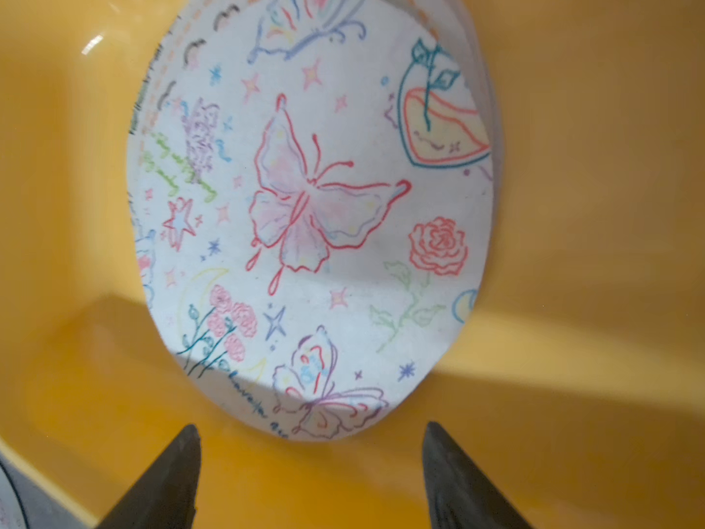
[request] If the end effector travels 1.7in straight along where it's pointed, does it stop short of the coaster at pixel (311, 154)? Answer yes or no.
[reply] yes
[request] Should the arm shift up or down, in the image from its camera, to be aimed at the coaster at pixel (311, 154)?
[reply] up
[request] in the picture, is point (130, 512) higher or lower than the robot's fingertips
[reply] lower
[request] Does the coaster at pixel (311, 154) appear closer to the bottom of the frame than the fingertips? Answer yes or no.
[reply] no
